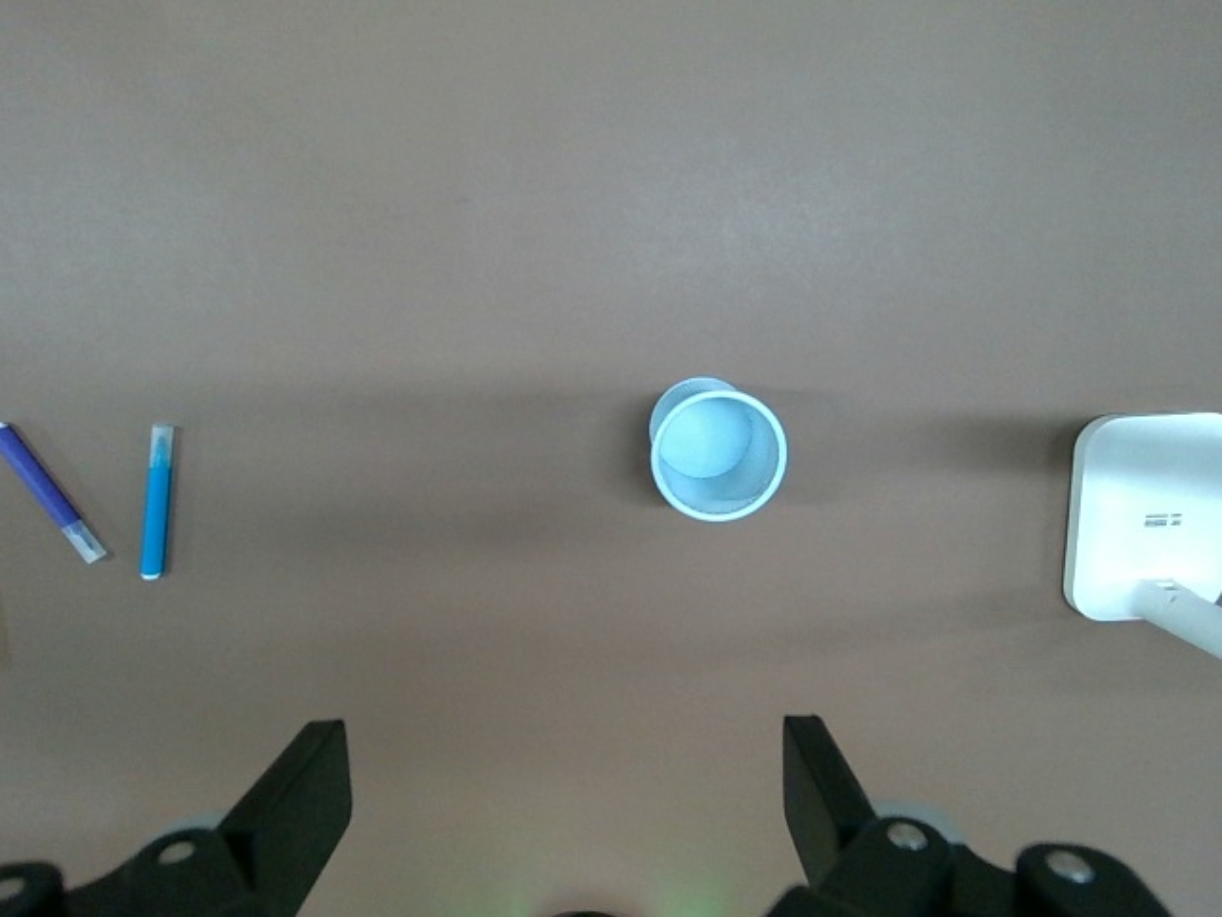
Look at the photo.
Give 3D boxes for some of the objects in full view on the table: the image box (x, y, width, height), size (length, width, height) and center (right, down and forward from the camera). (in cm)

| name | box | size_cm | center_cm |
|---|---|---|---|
| light blue cup | [649, 376, 138, 146] | [9.4, 9.0, 9.7] | [7.4, -1.2, 53.9] |

